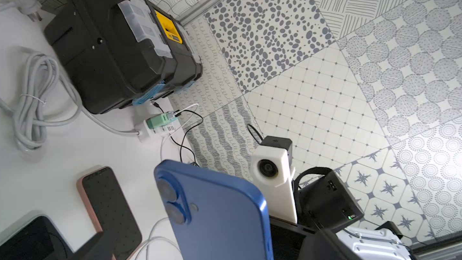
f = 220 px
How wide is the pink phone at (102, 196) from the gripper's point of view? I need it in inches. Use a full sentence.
The span of the pink phone at (102, 196) from edge to edge is 2.5 in.
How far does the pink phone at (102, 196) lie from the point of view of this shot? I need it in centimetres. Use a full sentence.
Measured from the camera, the pink phone at (102, 196) is 34.6 cm away.
